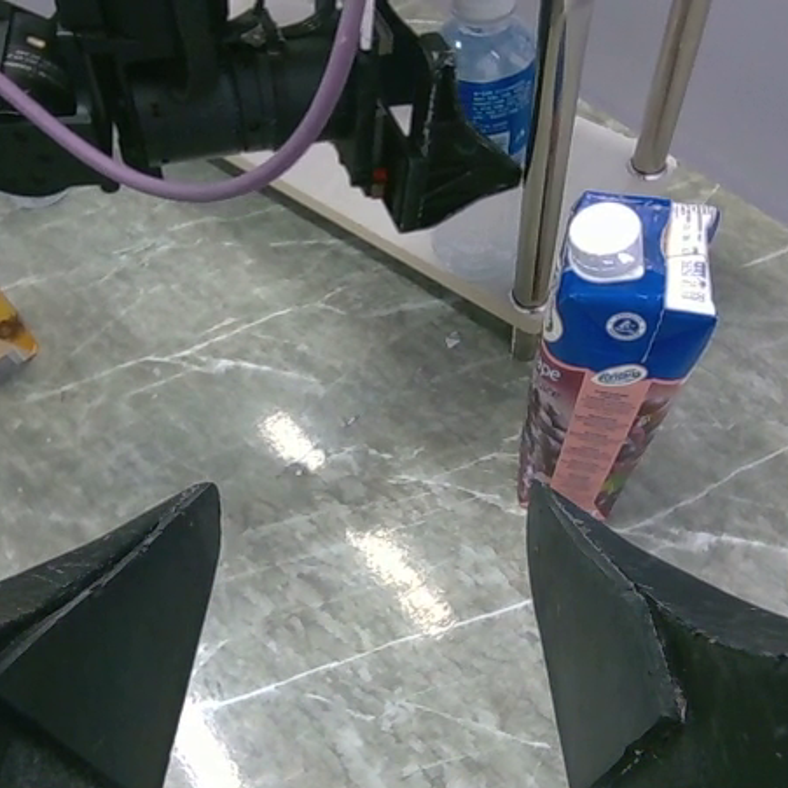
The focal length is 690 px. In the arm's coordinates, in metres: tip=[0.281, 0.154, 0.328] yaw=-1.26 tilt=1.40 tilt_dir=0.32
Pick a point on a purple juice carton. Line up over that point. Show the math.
Purple juice carton: pixel (631, 310)
Spot straight below the gripper: (437, 703)
Offset right in the picture ≈ 0.094 m
Offset up in the picture ≈ 0.122 m
Picture right, in the arm's axes = (cos(yaw), sin(yaw)) = (cos(-1.26), sin(-1.26)) = (0.306, -0.952)
Picture up, in the arm's axes = (-sin(yaw), cos(yaw)) = (0.952, 0.306)
Move = offset right × picture right + offset up × picture up = 0.094 × (0.306, -0.952) + 0.122 × (0.952, 0.306) = (0.145, -0.052) m
Goal = tip + move = (0.281, 0.154) + (0.145, -0.052) = (0.426, 0.102) m
Distance to move = √(0.145² + (-0.052)²) = 0.154 m
Lined up before moving (within 0.02 m)? 0.154 ≥ 0.02, so no
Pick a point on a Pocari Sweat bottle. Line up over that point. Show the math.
Pocari Sweat bottle: pixel (491, 42)
Spot straight below the gripper: (437, 703)
Offset right in the picture ≈ 0.047 m
Offset up in the picture ≈ 0.284 m
Picture right, in the arm's axes = (cos(yaw), sin(yaw)) = (cos(-1.26), sin(-1.26)) = (0.306, -0.952)
Picture up, in the arm's axes = (-sin(yaw), cos(yaw)) = (0.952, 0.306)
Move = offset right × picture right + offset up × picture up = 0.047 × (0.306, -0.952) + 0.284 × (0.952, 0.306) = (0.285, 0.042) m
Goal = tip + move = (0.281, 0.154) + (0.285, 0.042) = (0.566, 0.196) m
Distance to move = √(0.285² + 0.042²) = 0.288 m
Lined up before moving (within 0.02 m)? 0.288 ≥ 0.02, so no
